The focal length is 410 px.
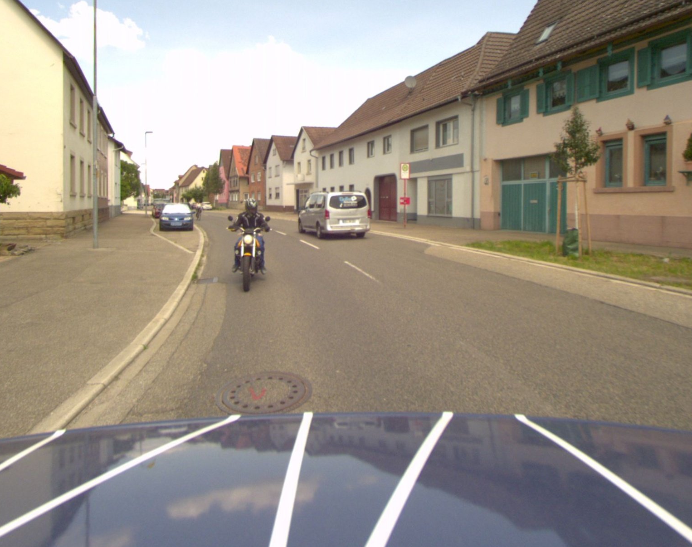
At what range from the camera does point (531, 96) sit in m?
15.1

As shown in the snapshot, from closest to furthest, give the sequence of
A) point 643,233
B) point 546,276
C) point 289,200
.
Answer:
point 546,276, point 643,233, point 289,200

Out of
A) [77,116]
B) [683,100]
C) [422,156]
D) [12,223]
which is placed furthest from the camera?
[422,156]

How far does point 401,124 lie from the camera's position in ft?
77.4

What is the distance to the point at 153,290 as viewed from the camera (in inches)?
313

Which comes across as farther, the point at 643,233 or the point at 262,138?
the point at 262,138

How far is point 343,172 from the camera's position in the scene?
3214 centimetres

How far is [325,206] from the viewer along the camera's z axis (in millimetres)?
15283

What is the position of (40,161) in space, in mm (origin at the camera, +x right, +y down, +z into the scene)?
(-11181, -4030, 13671)

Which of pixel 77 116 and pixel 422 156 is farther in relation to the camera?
pixel 422 156

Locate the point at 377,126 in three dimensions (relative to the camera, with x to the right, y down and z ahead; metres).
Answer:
(1.95, -9.29, 25.27)

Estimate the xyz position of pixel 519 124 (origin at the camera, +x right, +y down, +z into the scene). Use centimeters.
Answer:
(658, -575, 1576)

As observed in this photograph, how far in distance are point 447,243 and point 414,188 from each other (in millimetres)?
10349

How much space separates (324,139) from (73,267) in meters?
32.1

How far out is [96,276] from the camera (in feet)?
28.8

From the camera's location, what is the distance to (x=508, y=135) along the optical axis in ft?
53.7

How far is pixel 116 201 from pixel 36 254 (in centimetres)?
2754

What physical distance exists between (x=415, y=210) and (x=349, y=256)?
1301 centimetres

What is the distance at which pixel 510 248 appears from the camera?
12673 millimetres

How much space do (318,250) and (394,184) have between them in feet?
45.1

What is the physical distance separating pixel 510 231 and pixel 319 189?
73.6 ft

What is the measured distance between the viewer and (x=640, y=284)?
307 inches

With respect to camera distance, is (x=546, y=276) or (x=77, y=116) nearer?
(x=546, y=276)
